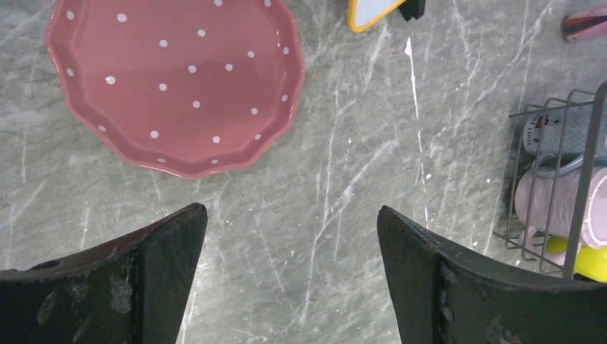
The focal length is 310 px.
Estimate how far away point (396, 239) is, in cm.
11.7
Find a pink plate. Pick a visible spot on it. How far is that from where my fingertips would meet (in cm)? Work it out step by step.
Where the fingertips would meet: pixel (290, 210), depth: about 14.9 cm
Pink plate: pixel (180, 71), depth: about 26.2 cm
Forward = object depth - fingertip depth = 26.2 - 14.9 = 11.3 cm
Right of the fingertips: about -9.9 cm
Down from the fingertips: about -10.5 cm
Distance = sqrt(forward^2 + right^2 + down^2) = sqrt(11.3^2 + (-9.9)^2 + (-10.5)^2) = 18.3 cm
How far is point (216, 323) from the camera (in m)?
0.33
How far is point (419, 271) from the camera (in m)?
0.09
